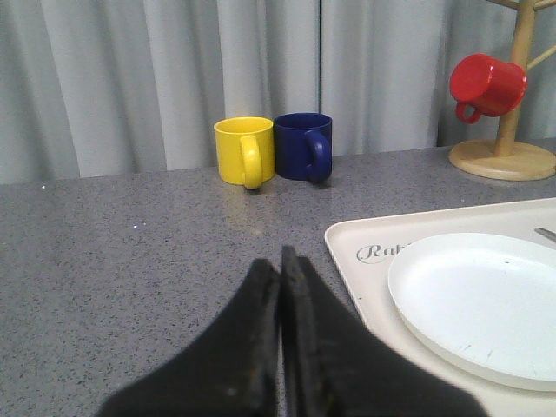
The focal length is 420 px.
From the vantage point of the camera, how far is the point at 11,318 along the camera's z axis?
0.385 metres

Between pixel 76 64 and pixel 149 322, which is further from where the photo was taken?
pixel 76 64

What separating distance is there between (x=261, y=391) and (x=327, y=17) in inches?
24.95

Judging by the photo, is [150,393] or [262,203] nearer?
[150,393]

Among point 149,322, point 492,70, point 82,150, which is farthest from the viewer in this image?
point 82,150

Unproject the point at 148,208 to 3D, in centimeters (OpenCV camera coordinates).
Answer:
(-17.5, 2.5, 57.5)

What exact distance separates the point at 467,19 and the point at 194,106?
44.9cm

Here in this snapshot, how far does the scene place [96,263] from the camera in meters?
0.459

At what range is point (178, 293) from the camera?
1.332 feet

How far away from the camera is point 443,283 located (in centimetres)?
39.7

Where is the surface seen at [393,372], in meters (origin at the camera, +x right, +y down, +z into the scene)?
(0.017, 0.028, 0.066)

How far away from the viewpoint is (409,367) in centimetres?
6.7

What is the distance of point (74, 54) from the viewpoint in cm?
60.6

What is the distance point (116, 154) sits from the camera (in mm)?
682

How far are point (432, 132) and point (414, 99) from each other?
6.9 cm

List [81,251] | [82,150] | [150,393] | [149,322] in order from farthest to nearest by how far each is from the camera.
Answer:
1. [82,150]
2. [81,251]
3. [149,322]
4. [150,393]

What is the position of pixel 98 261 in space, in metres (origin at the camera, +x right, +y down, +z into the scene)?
(-0.195, 0.078, 0.464)

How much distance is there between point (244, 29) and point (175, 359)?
61.5 cm

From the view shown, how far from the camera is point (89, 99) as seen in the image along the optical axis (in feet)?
2.088

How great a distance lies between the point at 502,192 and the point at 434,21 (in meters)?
0.274

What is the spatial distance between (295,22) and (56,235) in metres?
0.434

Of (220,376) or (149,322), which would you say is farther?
(149,322)

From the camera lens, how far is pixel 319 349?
0.238 feet
